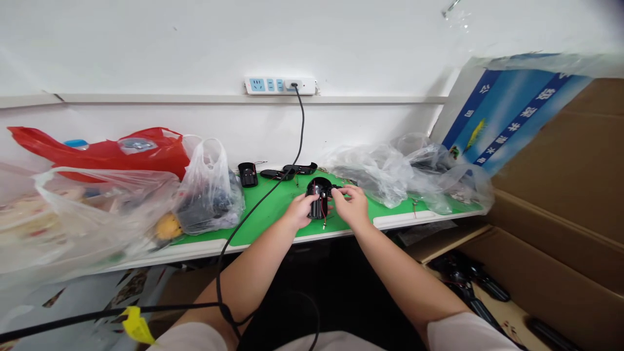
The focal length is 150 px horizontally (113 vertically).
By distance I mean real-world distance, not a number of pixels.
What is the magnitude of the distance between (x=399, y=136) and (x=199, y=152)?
66.8cm

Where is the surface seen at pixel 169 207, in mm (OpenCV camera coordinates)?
(-318, 92, 334)

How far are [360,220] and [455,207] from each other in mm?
355

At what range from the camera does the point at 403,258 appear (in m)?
0.281

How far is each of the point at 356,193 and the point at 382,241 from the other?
13.2 cm

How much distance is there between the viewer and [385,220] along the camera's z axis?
0.417 meters

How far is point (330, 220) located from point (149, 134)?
1.978 ft

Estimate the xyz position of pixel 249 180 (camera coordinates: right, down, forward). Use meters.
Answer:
(-0.238, 0.022, 0.557)

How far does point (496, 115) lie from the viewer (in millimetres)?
399

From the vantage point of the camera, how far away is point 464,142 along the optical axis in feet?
1.631

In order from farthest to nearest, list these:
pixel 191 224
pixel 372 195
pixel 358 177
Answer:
1. pixel 358 177
2. pixel 372 195
3. pixel 191 224

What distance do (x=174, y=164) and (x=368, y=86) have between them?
642 mm

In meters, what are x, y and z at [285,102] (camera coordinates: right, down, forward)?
(-0.089, -0.282, 0.445)

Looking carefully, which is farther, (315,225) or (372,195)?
(372,195)

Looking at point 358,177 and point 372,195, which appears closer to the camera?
point 372,195

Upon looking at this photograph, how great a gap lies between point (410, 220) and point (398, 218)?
0.113 ft

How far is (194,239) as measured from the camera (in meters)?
0.361

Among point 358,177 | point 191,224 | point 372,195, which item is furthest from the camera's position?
point 358,177

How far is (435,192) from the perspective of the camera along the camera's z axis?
46.8 centimetres

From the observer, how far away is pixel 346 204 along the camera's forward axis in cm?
33.0

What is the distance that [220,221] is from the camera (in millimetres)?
358

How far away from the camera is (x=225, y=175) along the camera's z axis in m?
0.350
